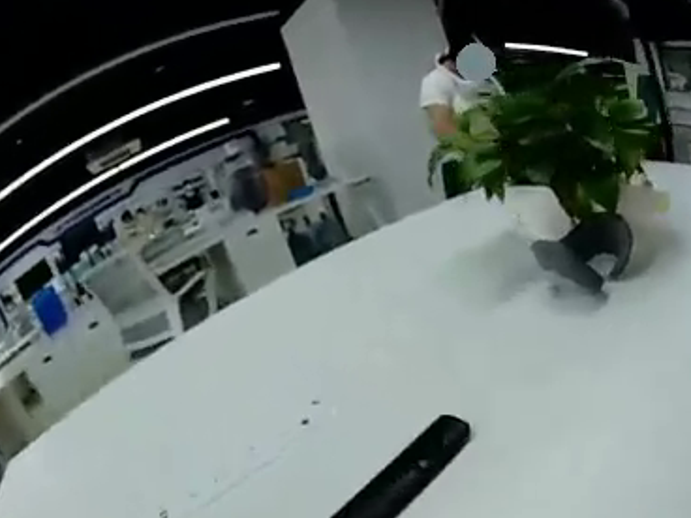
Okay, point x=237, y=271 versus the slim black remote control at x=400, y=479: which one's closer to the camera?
The slim black remote control at x=400, y=479

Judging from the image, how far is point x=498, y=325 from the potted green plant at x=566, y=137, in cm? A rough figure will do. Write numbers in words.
Twenty-nine centimetres

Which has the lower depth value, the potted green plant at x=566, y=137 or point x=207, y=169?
The potted green plant at x=566, y=137

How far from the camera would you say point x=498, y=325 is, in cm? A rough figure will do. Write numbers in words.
Forty-eight centimetres

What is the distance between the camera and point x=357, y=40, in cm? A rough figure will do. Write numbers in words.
Two hundred sixty-four centimetres

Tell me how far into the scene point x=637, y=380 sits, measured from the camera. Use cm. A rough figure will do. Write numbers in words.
Thirty centimetres

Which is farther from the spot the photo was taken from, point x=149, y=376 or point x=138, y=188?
Point x=138, y=188

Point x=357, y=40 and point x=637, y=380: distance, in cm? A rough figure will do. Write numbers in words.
Two hundred ninety-three centimetres

